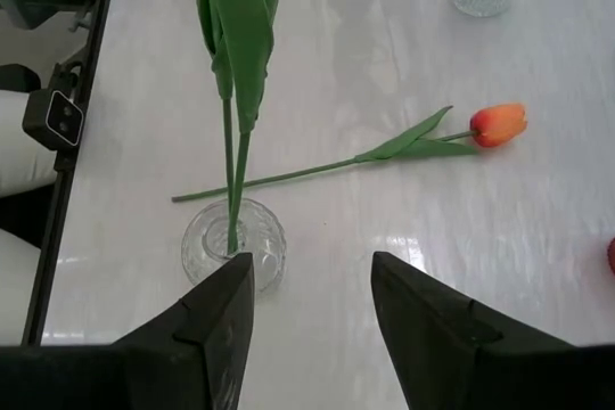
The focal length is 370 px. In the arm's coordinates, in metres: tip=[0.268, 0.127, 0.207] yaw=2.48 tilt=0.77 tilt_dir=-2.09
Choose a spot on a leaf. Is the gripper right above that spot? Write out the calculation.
Leaf: pixel (426, 148)
Going straight down, the gripper lands at: (326, 329)
Gap right in the image: about 0.097 m
Gap up in the image: about 0.153 m
Image right, in the arm's axes = (cos(yaw), sin(yaw)) = (cos(2.48), sin(2.48)) = (-0.789, 0.614)
Image up, in the arm's axes = (-sin(yaw), cos(yaw)) = (-0.614, -0.789)
Move = gap right * image right + gap up * image up = 0.097 * (-0.789, 0.614) + 0.153 * (-0.614, -0.789) = (-0.170, -0.061) m
New position = tip + move = (0.268, 0.127) + (-0.170, -0.061) = (0.098, 0.066) m
Length of the move = sqrt((-0.170)^2 + (-0.061)^2) = 0.181 m
Lined up (within 0.02 m)? 0.181 >= 0.02, so no
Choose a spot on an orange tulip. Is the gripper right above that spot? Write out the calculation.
Orange tulip: pixel (497, 121)
Going straight down, the gripper lands at: (326, 329)
Gap right in the image: about 0.154 m
Gap up in the image: about 0.165 m
Image right, in the arm's axes = (cos(yaw), sin(yaw)) = (cos(2.48), sin(2.48)) = (-0.789, 0.614)
Image up, in the arm's axes = (-sin(yaw), cos(yaw)) = (-0.614, -0.789)
Move = gap right * image right + gap up * image up = 0.154 * (-0.789, 0.614) + 0.165 * (-0.614, -0.789) = (-0.223, -0.036) m
New position = tip + move = (0.268, 0.127) + (-0.223, -0.036) = (0.045, 0.091) m
Length of the move = sqrt((-0.223)^2 + (-0.036)^2) = 0.226 m
Lined up (within 0.02 m)? 0.226 >= 0.02, so no
